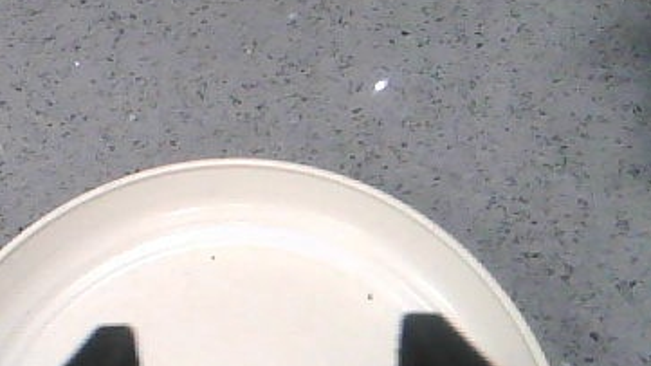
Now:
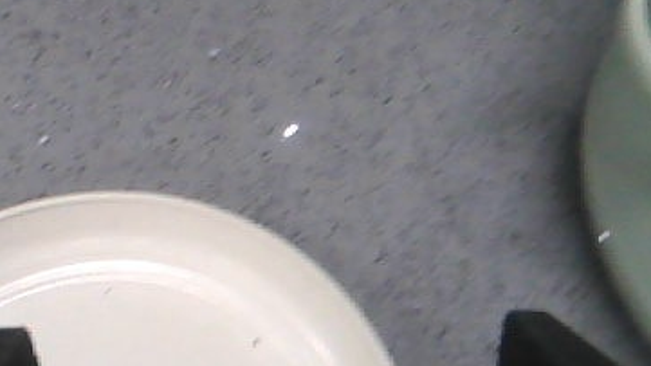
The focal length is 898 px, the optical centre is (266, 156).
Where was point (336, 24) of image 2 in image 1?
out of view
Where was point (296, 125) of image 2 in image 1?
[386, 79]
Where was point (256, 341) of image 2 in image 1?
[371, 295]
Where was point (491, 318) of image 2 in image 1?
[619, 254]
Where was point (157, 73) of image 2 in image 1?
[239, 41]
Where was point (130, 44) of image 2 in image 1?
[209, 16]
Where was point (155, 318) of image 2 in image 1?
[264, 282]
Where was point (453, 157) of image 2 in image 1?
[556, 96]
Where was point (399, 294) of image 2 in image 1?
[516, 239]
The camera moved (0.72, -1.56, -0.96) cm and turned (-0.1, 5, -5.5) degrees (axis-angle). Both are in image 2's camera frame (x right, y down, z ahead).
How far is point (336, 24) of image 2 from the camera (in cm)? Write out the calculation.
Match in image 1: out of view, so can't triangulate
Depth ~ 41.5 cm
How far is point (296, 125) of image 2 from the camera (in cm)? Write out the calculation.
Match in image 1: (386, 79)
Lens distortion: small
Without the rotation = (386, 79) rotated by (0.1, -5, 5.5) degrees = (314, 86)
Shift in y = 86 - 125 = -39 px
Pixels from centre = 86 - 156 = -70 px
Depth = (focal length * move down - pixels from centre * move ahead) / shift = (898 * (-1.56) - (-70) * (-0.96)) / (-39) = (-1400.88 - 67.2) / (-39) = -1468.08 / (-39) = 37.6 cm
